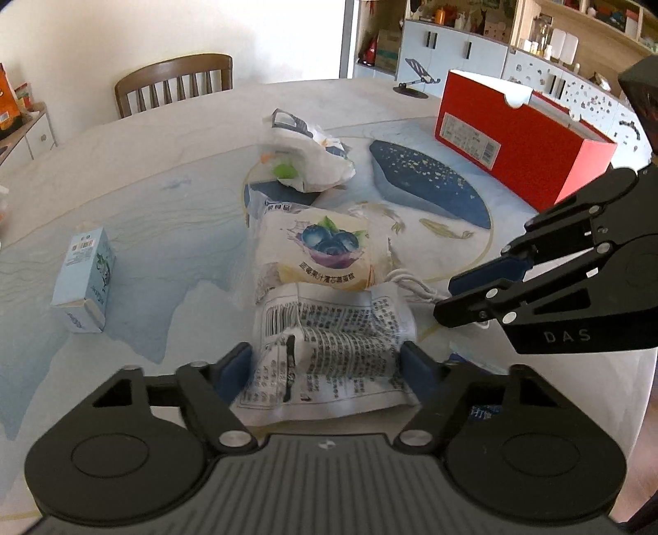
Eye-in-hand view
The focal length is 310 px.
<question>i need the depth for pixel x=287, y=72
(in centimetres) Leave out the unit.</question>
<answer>113.8</answer>
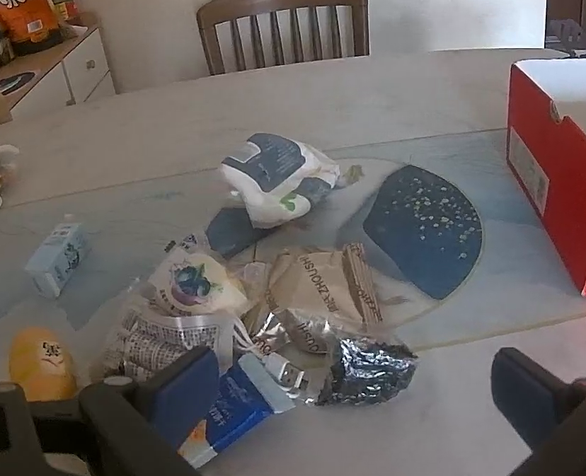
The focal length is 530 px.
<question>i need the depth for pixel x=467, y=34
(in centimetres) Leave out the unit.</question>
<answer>140.0</answer>
